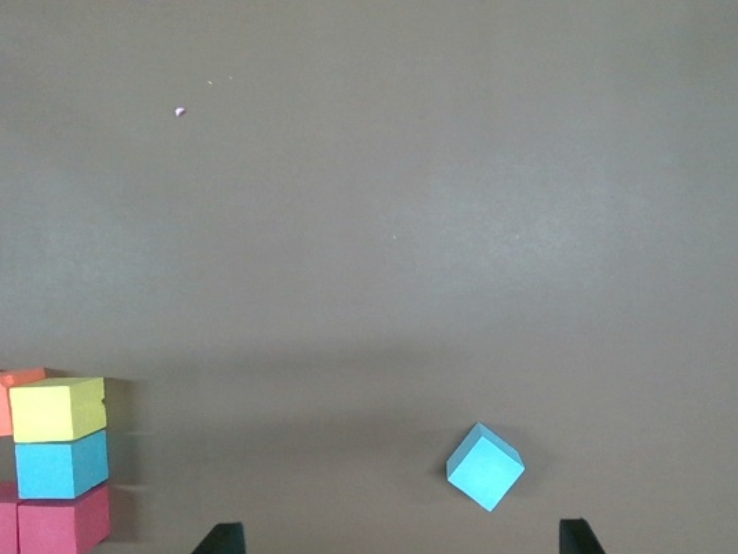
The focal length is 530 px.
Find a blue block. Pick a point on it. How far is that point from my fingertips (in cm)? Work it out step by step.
Where the fingertips would meet: at (404, 527), depth ≈ 16.4 cm
Blue block: at (65, 469), depth ≈ 55.3 cm
Forward = object depth - fingertip depth = 55.3 - 16.4 = 38.9 cm
Right of the fingertips ≈ -38.2 cm
Down from the fingertips ≈ 8.3 cm
Distance = sqrt(forward^2 + right^2 + down^2) = sqrt(38.9^2 + (-38.2)^2 + 8.3^2) = 55.1 cm
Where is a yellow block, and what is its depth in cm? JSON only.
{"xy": [61, 407], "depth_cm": 54.9}
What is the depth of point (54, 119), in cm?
57.9
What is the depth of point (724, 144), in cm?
58.5
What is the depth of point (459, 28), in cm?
57.2
